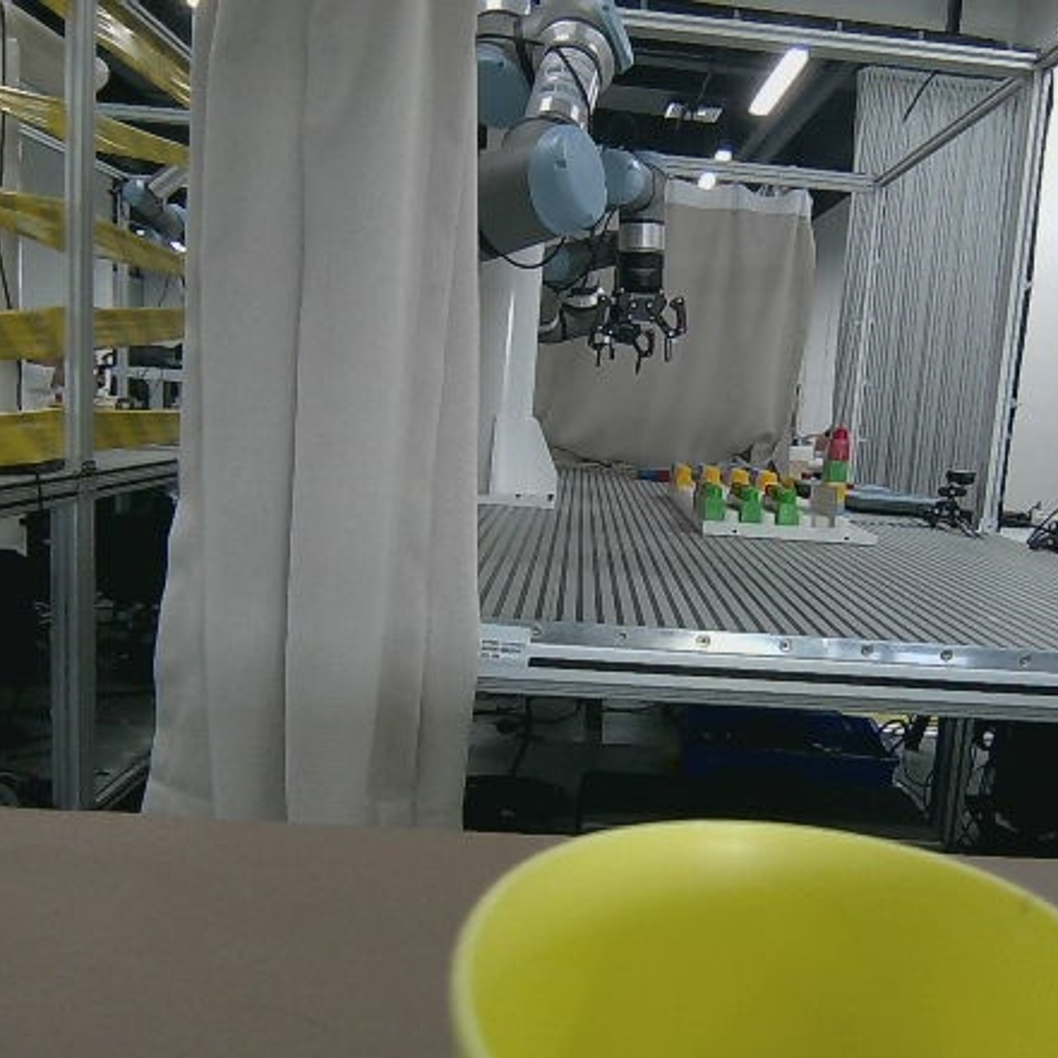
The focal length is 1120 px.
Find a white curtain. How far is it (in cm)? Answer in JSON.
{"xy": [298, 406], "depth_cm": 94.8}
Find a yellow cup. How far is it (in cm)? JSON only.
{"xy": [826, 996], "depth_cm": 14.6}
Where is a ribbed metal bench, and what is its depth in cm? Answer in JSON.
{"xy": [862, 598], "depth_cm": 134.8}
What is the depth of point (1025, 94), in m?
2.20
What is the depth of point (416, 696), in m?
1.03
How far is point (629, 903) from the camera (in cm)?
14.0
